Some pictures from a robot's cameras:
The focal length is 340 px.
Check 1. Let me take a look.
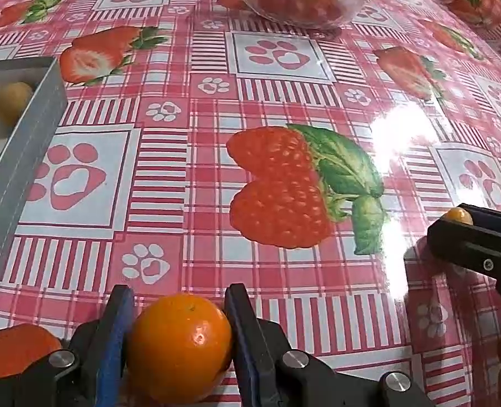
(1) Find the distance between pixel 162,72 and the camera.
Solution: Around 21.0 cm.
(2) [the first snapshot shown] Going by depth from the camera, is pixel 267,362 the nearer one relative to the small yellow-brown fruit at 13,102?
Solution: Yes.
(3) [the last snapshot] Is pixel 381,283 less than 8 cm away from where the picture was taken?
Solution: No.
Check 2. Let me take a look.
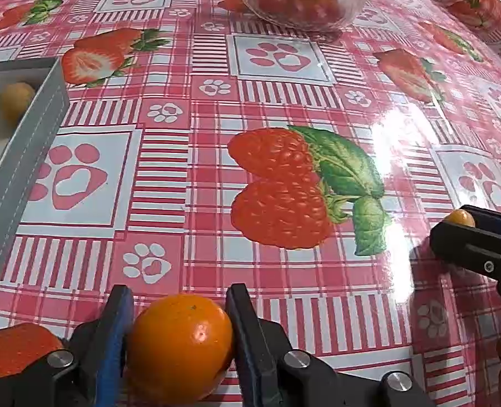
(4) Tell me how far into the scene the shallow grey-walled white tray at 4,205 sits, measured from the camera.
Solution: Around 11.6 cm.
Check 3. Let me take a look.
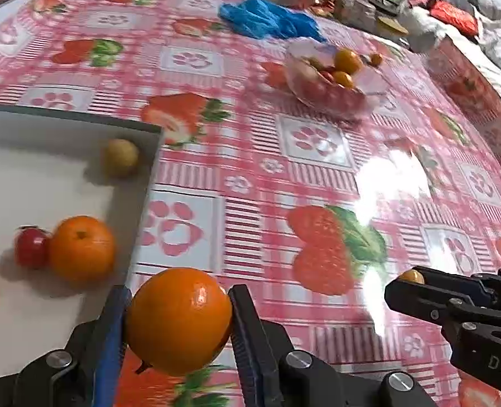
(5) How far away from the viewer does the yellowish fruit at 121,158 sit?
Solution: Around 21.9 cm.
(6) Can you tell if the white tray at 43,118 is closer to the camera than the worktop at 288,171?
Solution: Yes.
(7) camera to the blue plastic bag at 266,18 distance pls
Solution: Around 47.9 cm.
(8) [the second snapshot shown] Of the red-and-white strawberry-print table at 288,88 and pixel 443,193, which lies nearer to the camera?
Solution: Pixel 443,193.
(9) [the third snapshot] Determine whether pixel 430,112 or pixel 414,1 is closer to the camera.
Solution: Pixel 430,112.
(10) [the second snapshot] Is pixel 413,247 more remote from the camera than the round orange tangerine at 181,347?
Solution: Yes.
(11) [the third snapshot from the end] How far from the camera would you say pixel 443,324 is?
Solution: Around 13.4 cm.
